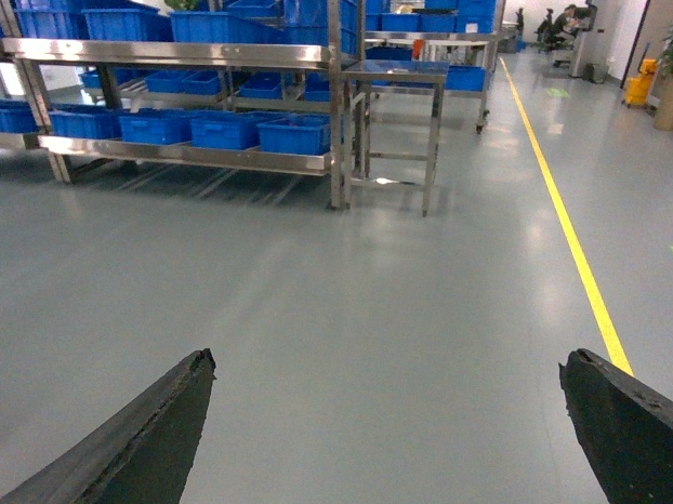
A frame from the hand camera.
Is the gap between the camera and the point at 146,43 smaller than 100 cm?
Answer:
no
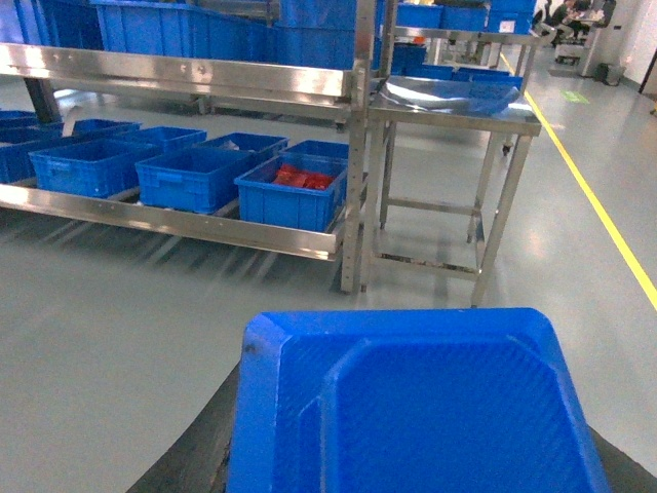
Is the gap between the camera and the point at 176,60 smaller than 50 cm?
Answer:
no
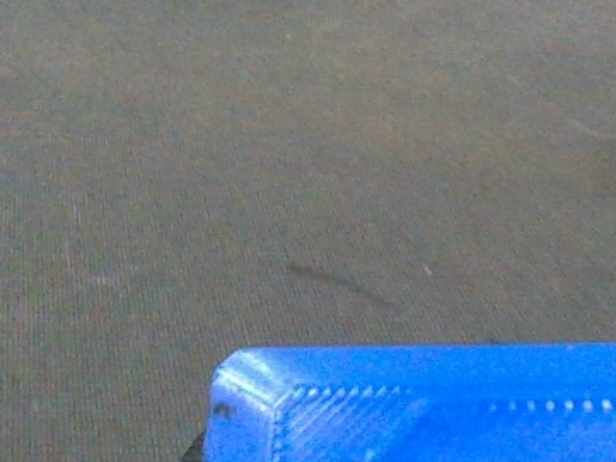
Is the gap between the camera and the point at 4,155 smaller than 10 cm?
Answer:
no
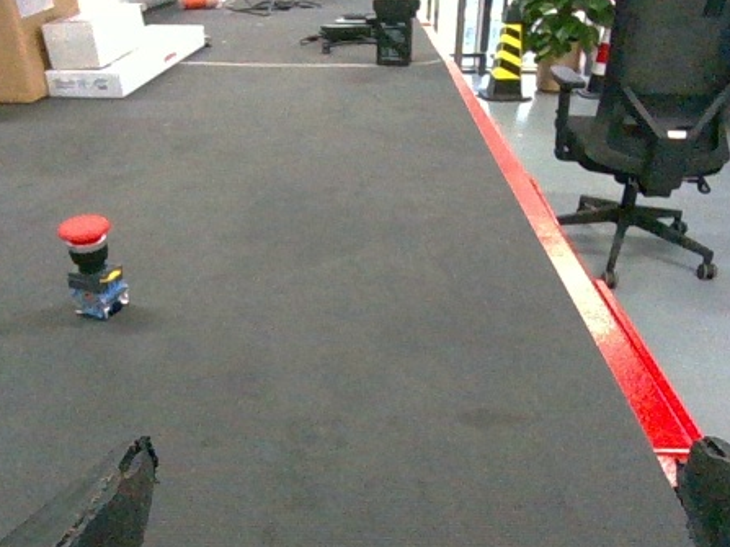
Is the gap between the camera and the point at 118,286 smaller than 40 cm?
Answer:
no
